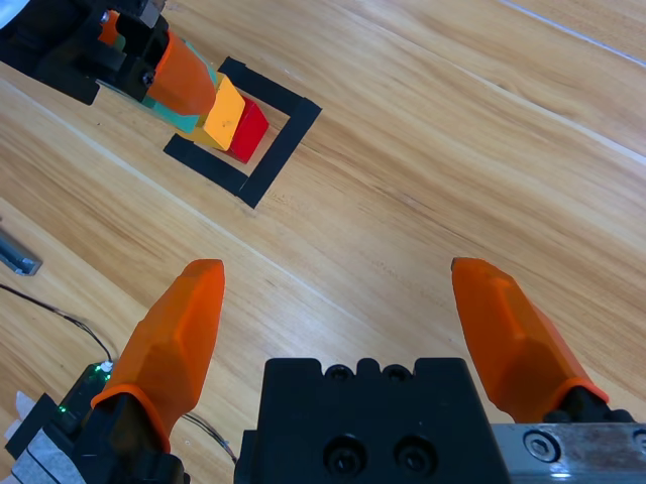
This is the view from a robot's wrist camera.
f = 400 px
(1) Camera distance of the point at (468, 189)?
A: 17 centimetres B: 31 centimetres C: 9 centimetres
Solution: B
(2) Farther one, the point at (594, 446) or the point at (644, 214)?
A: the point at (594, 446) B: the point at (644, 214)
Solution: B
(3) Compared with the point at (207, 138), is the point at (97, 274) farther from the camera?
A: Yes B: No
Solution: A
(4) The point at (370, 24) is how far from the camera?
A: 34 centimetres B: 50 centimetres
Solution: A
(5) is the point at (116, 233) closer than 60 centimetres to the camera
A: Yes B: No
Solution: A
